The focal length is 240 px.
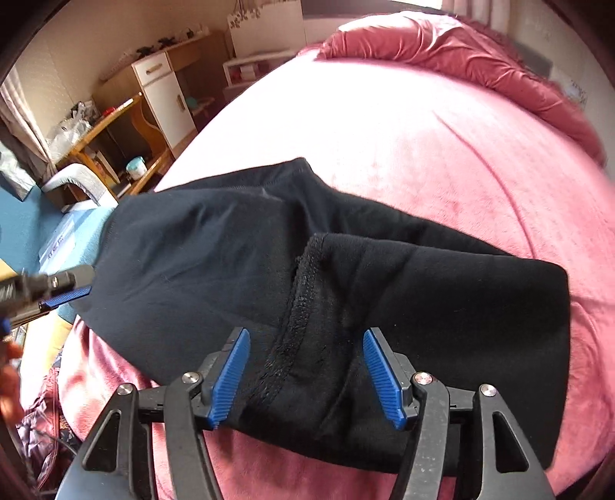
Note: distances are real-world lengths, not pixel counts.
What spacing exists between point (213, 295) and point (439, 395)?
0.16 metres

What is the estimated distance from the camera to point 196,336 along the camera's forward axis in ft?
0.53

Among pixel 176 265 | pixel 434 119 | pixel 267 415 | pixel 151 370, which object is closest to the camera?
pixel 267 415

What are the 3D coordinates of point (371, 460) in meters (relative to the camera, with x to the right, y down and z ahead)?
(0.042, 0.120, 0.107)

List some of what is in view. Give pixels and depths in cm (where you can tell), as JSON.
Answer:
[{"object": "white cabinet", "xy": [165, 96], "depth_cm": 90.9}, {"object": "pink cover", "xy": [442, 146], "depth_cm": 25.5}, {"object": "bunched red blanket", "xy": [461, 50]}]

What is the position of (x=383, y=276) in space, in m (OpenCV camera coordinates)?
(0.053, 0.005, 0.153)

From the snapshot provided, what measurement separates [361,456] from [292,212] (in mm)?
190

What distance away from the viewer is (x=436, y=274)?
13.9 centimetres

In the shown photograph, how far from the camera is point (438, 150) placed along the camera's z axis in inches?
9.84

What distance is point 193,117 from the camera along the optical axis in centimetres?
123.9

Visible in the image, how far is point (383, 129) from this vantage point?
28.1 centimetres

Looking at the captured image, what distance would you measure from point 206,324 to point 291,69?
803 mm

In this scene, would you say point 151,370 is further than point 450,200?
No

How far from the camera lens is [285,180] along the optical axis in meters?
0.22

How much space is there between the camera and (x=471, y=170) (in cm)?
22.8

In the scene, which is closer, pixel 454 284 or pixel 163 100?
pixel 454 284

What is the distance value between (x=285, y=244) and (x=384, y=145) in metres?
0.19

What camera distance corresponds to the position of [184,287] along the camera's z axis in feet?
0.59
